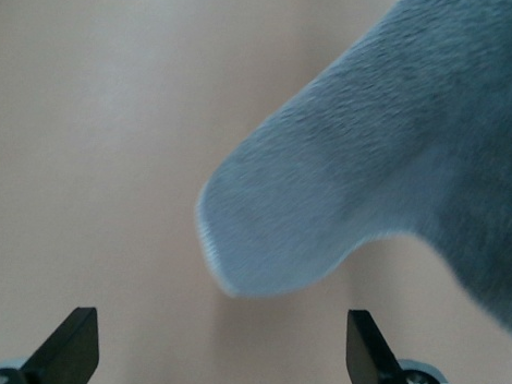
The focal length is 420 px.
Distance from the fingertips to the towel located at column 447, row 132: 0.134m.
